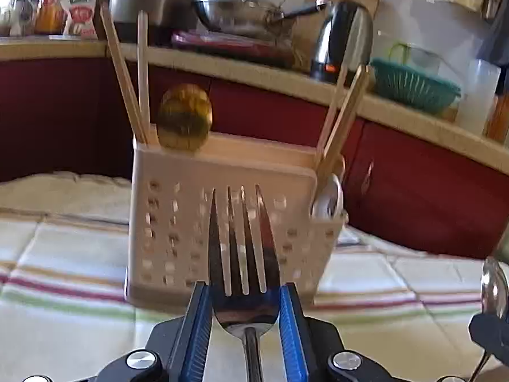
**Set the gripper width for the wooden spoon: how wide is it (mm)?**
38

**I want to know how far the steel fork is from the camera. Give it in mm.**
123

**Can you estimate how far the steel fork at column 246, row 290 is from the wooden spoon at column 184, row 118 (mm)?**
143

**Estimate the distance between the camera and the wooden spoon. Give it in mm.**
228

